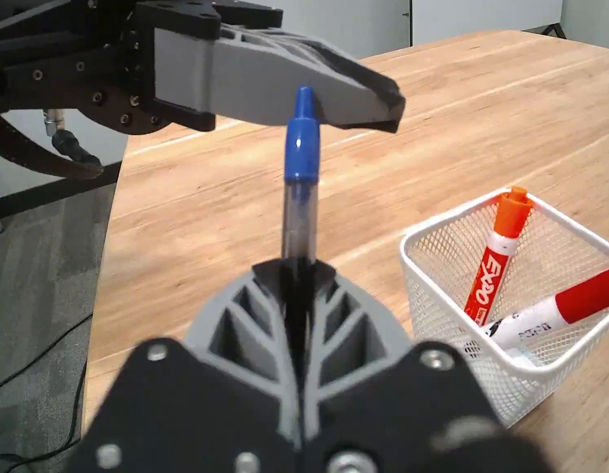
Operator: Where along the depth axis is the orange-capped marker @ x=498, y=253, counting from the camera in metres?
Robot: 0.237
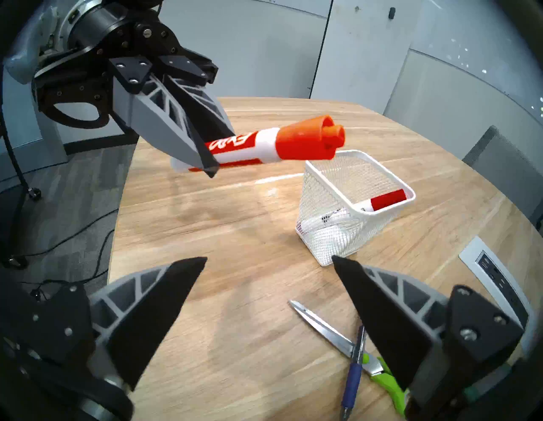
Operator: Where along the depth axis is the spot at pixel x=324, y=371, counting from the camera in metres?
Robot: 0.167
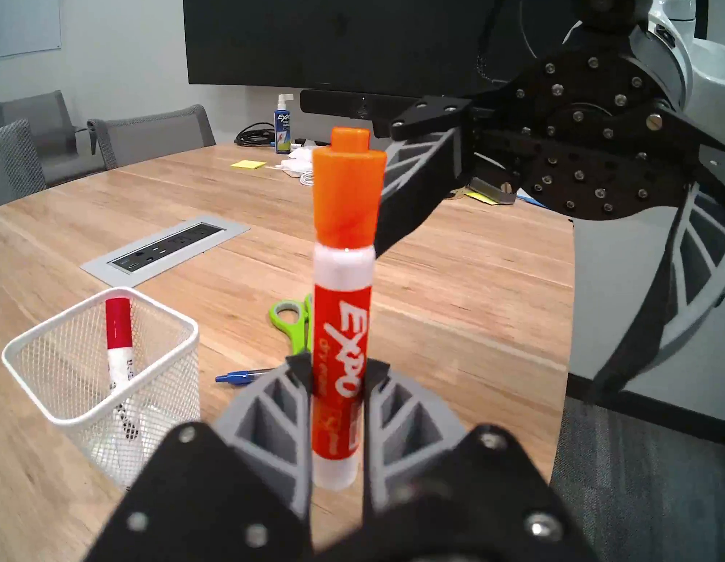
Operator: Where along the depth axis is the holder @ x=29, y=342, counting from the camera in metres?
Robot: 0.183
